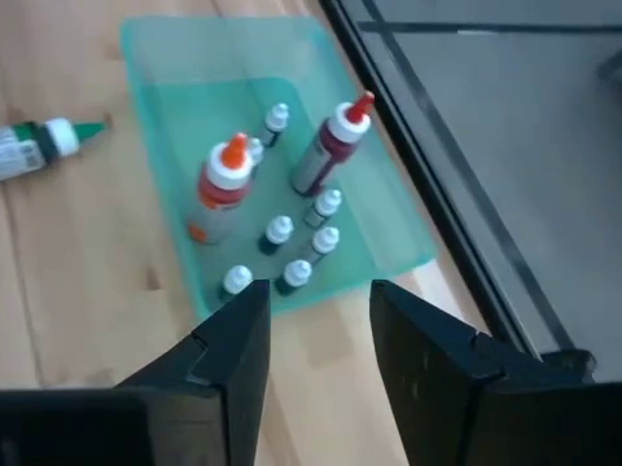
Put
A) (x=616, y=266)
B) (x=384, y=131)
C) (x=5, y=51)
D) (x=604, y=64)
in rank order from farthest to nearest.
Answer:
(x=604, y=64)
(x=616, y=266)
(x=384, y=131)
(x=5, y=51)

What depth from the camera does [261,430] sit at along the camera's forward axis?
292 millimetres

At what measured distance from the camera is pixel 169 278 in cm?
31.3

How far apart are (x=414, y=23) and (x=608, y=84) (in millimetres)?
1367

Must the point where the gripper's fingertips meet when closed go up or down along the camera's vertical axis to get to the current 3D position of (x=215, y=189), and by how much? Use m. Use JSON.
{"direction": "up", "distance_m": 0.046}

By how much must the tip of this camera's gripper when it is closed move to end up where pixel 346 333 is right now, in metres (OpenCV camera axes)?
(0.023, 0.064, 0.239)

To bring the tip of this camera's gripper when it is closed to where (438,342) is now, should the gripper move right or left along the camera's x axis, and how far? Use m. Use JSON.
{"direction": "right", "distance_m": 0.017}

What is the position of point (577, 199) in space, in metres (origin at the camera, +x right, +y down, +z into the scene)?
(1.243, -0.155, 2.023)

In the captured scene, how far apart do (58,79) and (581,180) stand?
2.323m

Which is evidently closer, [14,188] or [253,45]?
[14,188]

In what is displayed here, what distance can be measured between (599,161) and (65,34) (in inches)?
99.58

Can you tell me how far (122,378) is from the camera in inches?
10.78

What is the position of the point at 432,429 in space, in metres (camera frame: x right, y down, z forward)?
(0.022, 0.036, 0.079)

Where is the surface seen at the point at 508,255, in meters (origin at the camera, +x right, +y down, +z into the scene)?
(0.780, 0.090, 1.706)

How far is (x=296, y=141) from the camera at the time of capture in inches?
16.31

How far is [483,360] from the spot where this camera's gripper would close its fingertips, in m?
0.047

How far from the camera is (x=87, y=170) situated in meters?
0.325

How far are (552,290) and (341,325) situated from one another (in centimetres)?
165.4

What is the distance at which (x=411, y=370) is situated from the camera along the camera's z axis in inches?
3.42

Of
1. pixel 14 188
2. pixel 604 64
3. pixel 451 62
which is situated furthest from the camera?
pixel 604 64

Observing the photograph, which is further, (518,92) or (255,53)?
(518,92)

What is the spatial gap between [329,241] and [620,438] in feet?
0.951

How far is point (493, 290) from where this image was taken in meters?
0.407

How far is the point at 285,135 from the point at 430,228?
0.172m

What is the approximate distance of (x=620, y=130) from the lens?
244.0cm

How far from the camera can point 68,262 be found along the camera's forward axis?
29.2 centimetres

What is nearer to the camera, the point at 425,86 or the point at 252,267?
the point at 252,267
